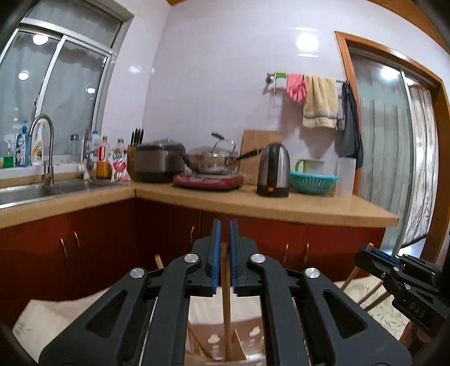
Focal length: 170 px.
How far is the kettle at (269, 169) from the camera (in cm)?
73.8
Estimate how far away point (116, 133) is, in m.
1.143
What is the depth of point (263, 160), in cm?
70.4
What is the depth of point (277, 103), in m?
1.037
